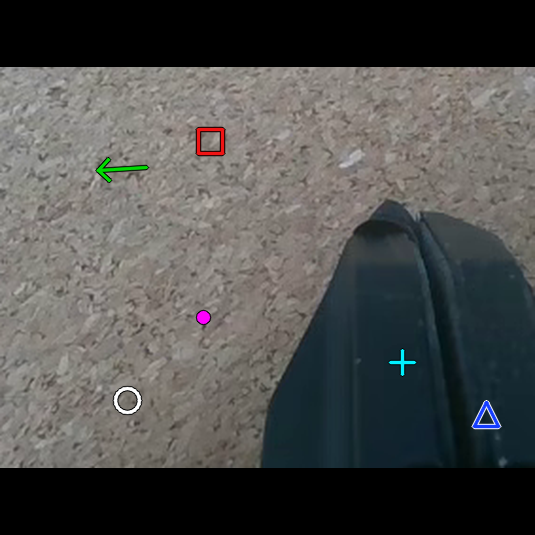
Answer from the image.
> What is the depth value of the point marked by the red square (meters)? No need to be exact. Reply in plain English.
Approximately 0.12m.
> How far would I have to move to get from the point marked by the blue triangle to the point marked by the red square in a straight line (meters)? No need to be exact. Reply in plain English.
About 0.07m, straight-line.
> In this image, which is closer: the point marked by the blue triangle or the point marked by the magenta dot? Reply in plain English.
Pretty sure it's the point marked by the blue triangle.
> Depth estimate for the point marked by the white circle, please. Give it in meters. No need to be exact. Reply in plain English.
Somewhere near 0.10m.
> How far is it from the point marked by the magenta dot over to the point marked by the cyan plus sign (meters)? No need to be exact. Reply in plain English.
Approximately 0.04m.
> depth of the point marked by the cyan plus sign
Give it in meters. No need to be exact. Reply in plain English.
About 0.07m.
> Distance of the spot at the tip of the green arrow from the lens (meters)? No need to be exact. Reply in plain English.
0.12m from the camera.
